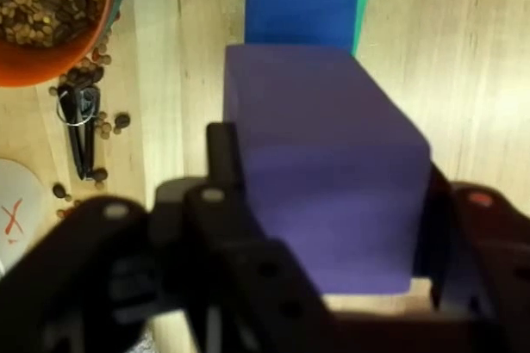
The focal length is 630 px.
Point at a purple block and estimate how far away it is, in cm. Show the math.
Pixel: (335, 150)
Opposite edges: (243, 167), (429, 172)
Span in pixels = √((429 - 243)² + (172 - 167)²) = 186 px
Physical span ≈ 3.9 cm
Depth = focal length × physical span / span in pixels = 630 × 3.9 / 186 = 13.2 cm
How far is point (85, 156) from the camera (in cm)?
41.5
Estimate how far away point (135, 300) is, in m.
0.115
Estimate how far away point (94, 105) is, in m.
0.399
